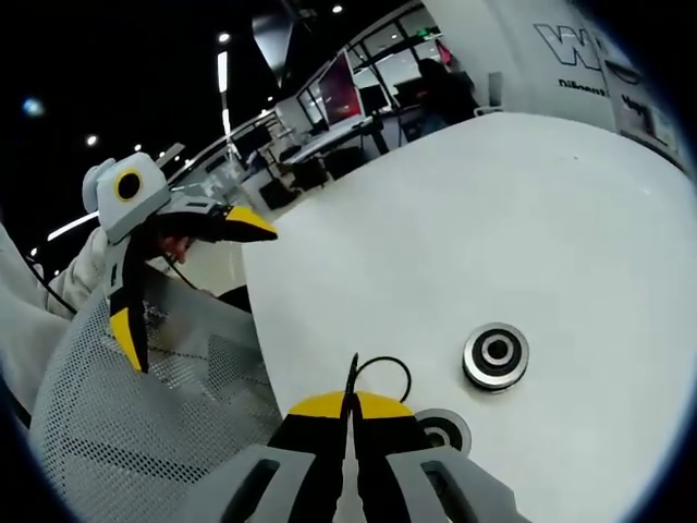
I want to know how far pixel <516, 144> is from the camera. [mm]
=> 351
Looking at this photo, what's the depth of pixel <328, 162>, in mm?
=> 2734
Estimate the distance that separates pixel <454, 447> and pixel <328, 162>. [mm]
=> 3112
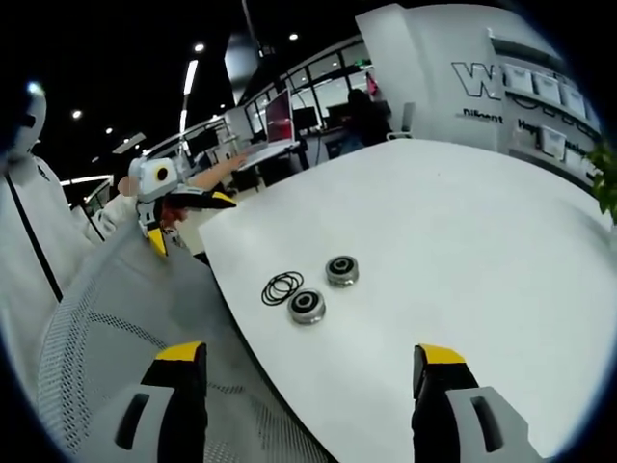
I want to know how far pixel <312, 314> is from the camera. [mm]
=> 207
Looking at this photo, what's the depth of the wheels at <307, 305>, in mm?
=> 214
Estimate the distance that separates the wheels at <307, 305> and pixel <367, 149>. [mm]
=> 918
